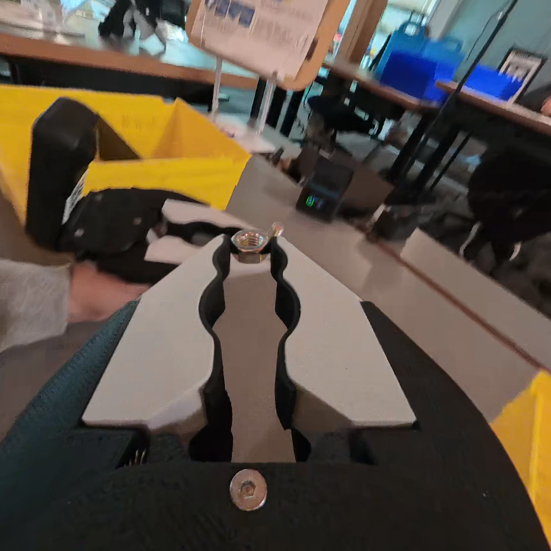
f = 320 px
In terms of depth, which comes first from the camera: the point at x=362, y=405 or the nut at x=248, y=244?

the point at x=362, y=405

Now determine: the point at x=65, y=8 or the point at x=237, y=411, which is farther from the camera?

the point at x=65, y=8

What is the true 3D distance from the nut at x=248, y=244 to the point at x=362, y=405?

8.6 centimeters

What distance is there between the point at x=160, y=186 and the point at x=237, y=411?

28.2 centimeters

